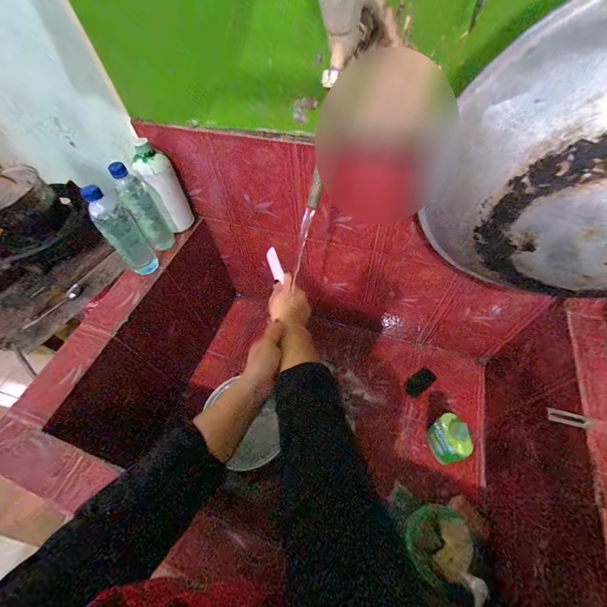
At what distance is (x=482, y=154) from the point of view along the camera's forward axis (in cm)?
38.3

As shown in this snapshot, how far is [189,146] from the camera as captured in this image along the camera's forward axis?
0.68 meters

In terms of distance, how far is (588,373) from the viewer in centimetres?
54.7

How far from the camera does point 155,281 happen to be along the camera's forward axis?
2.396 ft

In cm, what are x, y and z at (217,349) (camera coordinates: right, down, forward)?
(-28.1, 15.0, 95.2)

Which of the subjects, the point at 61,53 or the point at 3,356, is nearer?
the point at 61,53

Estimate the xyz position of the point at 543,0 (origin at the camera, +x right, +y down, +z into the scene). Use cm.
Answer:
(27.6, -34.8, 33.4)

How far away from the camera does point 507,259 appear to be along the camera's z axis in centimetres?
44.3

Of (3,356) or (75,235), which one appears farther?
(3,356)

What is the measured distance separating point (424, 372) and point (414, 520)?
39.9cm

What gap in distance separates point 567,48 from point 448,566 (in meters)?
0.88

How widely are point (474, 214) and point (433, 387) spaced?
2.246 ft

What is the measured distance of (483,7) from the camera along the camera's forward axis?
36.2cm

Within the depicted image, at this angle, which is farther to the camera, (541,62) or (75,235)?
(75,235)

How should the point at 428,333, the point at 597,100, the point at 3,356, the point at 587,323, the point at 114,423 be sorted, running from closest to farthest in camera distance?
the point at 597,100 < the point at 587,323 < the point at 114,423 < the point at 428,333 < the point at 3,356

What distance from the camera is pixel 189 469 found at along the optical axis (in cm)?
40.5

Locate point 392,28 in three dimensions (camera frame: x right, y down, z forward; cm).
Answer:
(12.0, -37.2, 39.4)

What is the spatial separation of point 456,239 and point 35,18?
0.96 m

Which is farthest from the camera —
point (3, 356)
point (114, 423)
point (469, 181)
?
point (3, 356)

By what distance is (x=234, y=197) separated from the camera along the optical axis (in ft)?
2.58

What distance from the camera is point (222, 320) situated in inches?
37.52

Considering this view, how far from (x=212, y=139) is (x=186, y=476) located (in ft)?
2.15

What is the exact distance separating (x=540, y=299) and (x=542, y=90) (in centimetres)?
53.6
